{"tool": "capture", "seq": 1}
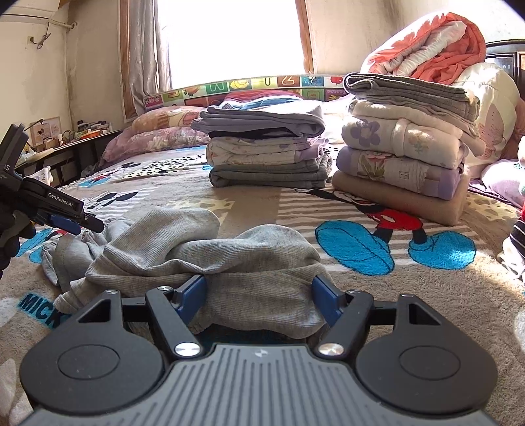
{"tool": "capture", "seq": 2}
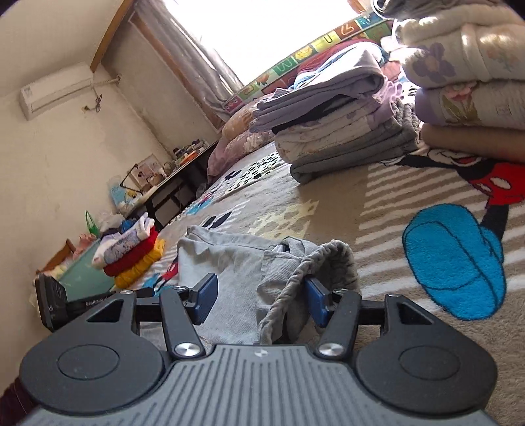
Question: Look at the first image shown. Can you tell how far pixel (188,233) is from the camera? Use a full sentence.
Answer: Pixel (188,233) is at a depth of 16.4 cm.

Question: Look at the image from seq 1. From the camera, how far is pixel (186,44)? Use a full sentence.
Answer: The depth of pixel (186,44) is 141.1 cm.

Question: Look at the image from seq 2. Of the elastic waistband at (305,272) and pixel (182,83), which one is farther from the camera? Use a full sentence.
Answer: Of pixel (182,83) and the elastic waistband at (305,272), the more remote from the camera is pixel (182,83).

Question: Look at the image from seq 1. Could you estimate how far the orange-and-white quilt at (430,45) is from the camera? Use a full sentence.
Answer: The estimated depth of the orange-and-white quilt at (430,45) from the camera is 48.8 cm.

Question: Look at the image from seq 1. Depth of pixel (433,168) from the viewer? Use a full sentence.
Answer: In camera coordinates, pixel (433,168) has a depth of 27.6 cm.

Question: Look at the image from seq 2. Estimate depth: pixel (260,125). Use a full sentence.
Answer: In camera coordinates, pixel (260,125) has a depth of 42.7 cm.

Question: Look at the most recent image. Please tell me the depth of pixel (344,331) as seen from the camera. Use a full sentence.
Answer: The photo places pixel (344,331) at a depth of 6.5 cm.

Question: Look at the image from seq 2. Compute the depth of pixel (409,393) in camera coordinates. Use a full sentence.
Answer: The photo places pixel (409,393) at a depth of 3.5 cm.

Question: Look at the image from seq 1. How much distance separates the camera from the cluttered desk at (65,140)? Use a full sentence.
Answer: The distance between the lens and the cluttered desk at (65,140) is 147.3 cm.

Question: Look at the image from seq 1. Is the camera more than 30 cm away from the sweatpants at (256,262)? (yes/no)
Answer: No.

